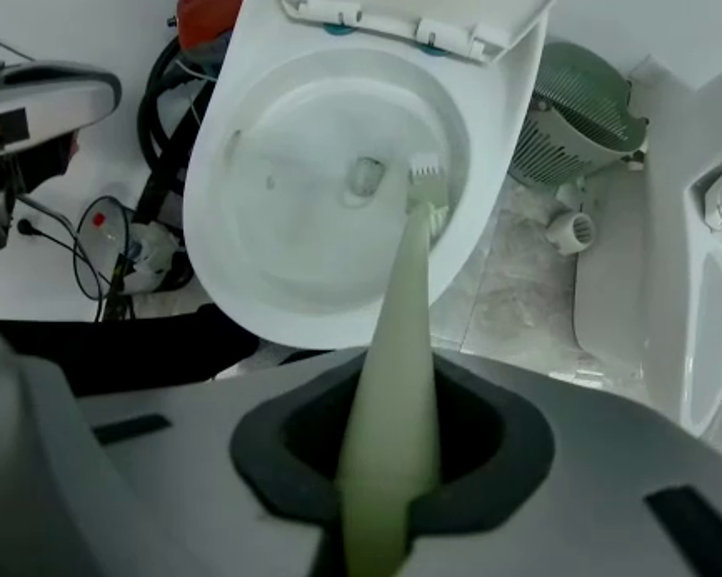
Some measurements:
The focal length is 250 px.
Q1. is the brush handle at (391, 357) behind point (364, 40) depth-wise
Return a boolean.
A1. False

